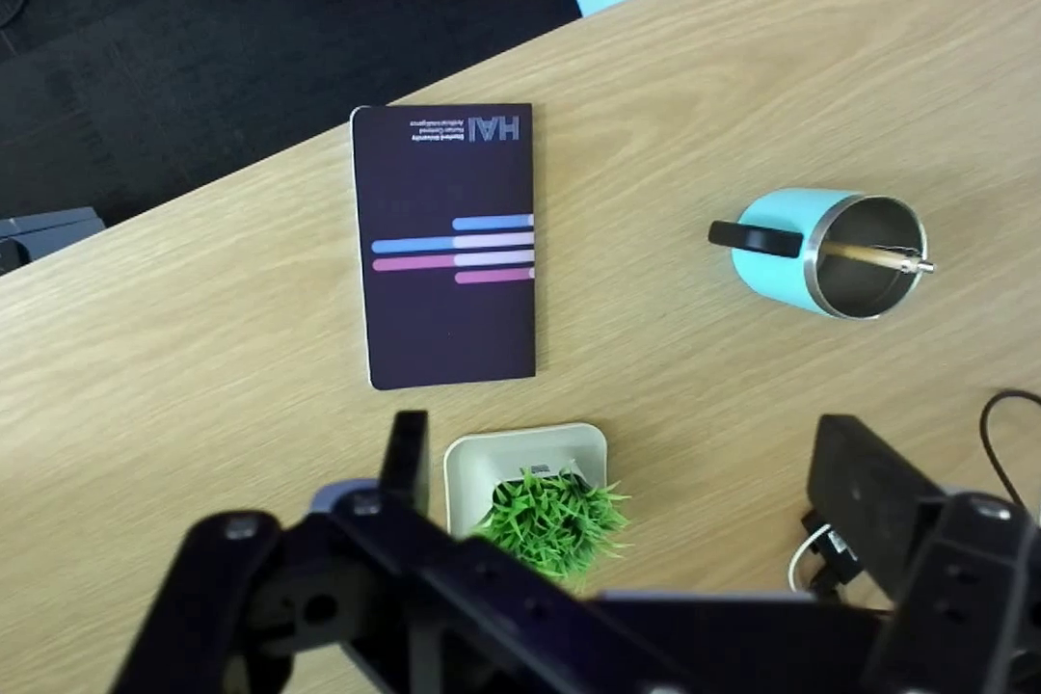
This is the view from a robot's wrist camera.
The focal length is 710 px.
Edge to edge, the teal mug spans four inches.
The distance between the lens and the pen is twenty inches.
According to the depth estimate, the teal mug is twenty inches from the camera.
